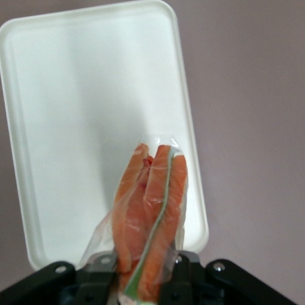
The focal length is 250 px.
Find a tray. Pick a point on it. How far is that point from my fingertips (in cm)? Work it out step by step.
Where the fingertips would meet: at (149, 238), depth ~ 15.5 cm
Tray: at (79, 94), depth ~ 37.3 cm
Forward = object depth - fingertip depth = 37.3 - 15.5 = 21.8 cm
Right of the fingertips ~ -11.9 cm
Down from the fingertips ~ -14.1 cm
Straight-line distance = sqrt(forward**2 + right**2 + down**2) = sqrt(21.8**2 + (-11.9)**2 + (-14.1)**2) = 28.6 cm
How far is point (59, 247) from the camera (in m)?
0.372
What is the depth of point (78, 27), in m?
0.374
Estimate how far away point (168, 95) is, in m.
0.375
